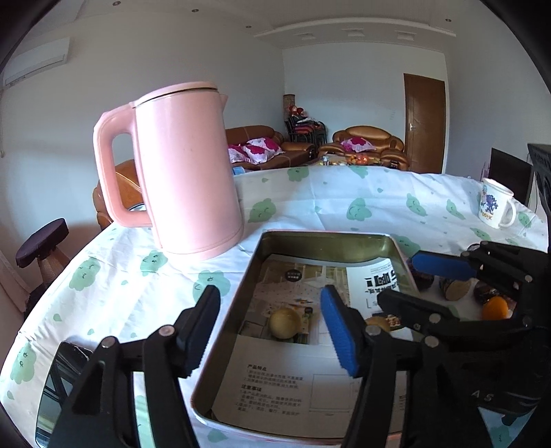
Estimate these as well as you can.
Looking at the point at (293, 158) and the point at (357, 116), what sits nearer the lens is the point at (293, 158).
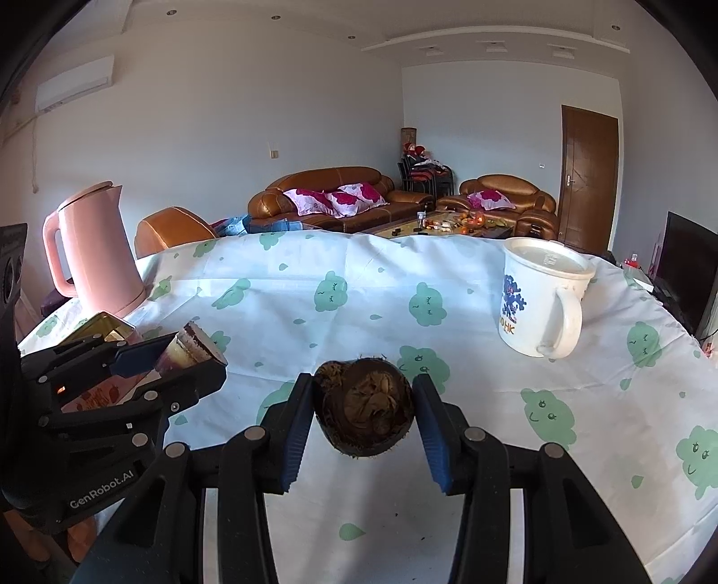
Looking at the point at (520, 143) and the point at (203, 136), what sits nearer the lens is the point at (203, 136).
